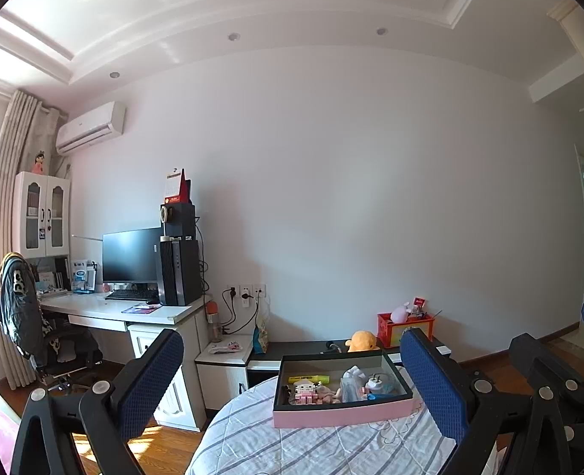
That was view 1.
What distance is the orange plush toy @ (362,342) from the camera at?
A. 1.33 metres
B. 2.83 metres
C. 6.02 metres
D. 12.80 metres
A
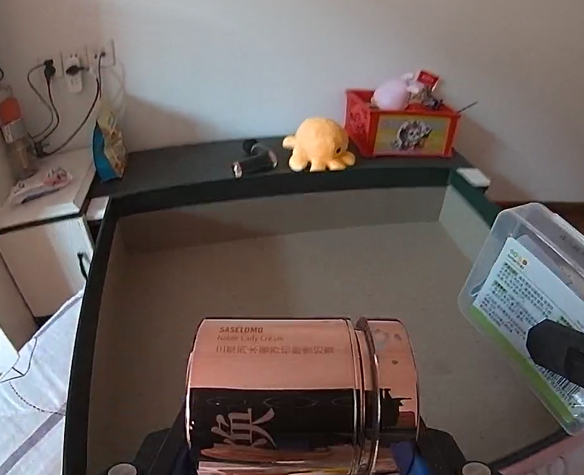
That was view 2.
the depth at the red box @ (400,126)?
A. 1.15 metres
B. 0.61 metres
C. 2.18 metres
A
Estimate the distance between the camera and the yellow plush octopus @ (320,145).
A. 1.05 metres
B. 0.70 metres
A
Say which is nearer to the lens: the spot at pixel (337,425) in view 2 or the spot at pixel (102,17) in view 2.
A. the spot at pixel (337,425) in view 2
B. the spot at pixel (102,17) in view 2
A
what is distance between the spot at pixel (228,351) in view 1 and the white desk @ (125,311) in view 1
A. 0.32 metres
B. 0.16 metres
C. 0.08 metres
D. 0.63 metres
D
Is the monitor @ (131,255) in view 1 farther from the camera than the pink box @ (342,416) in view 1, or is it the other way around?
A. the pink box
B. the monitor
B
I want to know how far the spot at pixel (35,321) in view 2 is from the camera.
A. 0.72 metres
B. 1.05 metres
B
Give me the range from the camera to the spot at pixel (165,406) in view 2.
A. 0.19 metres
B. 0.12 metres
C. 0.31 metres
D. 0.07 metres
A
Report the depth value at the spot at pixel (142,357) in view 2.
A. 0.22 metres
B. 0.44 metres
A
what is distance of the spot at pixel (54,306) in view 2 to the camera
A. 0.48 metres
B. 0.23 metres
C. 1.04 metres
C
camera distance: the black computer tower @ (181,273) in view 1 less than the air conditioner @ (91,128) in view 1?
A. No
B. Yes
B
